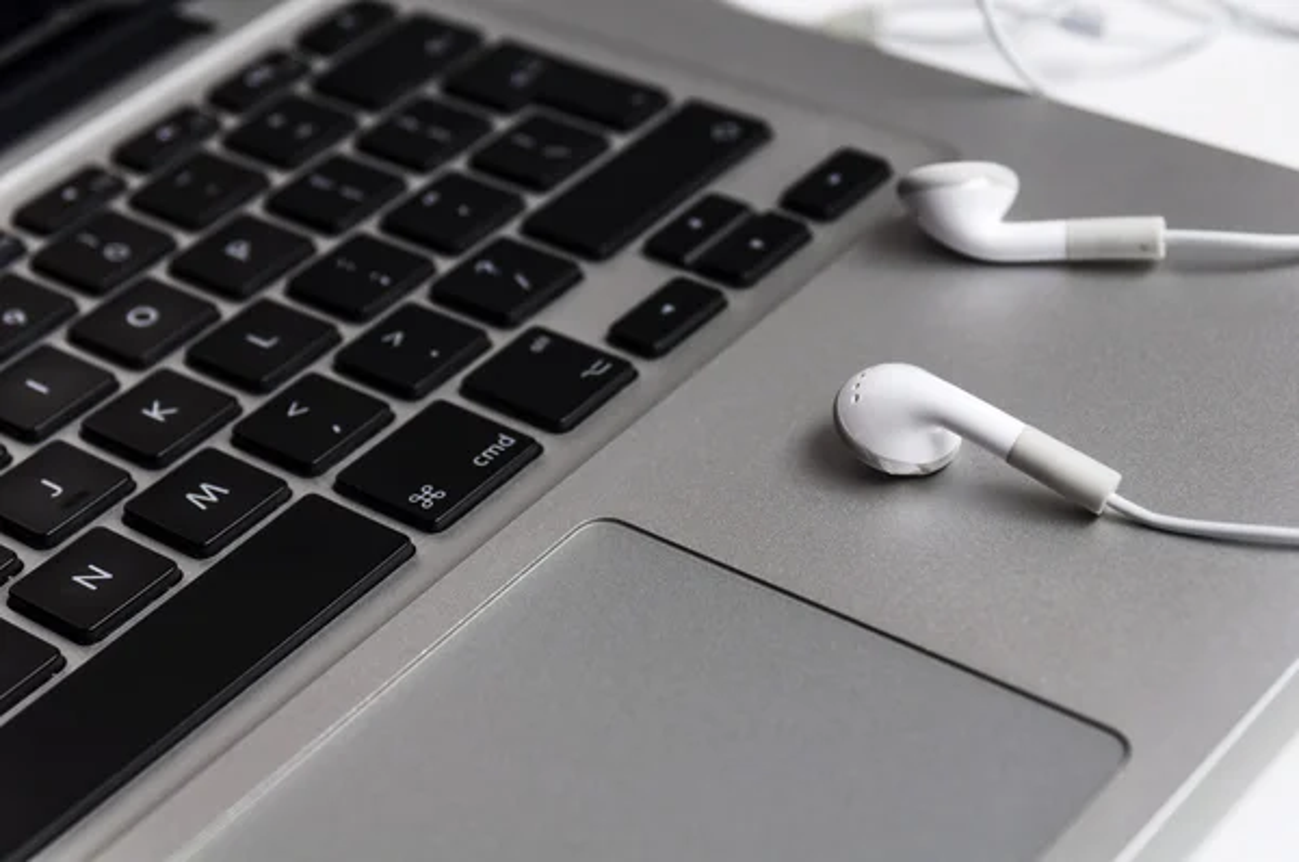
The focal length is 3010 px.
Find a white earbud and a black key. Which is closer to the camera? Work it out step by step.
White earbud: pixel (938, 427), depth: about 38.4 cm
Black key: pixel (646, 180), depth: about 44.5 cm
Compare the depths: 38.4 < 44.5
Closer: white earbud
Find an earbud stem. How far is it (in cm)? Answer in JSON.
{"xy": [1064, 468], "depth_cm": 37.6}
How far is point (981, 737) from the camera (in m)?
0.354
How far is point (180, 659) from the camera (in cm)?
37.0
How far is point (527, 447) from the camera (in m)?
0.397
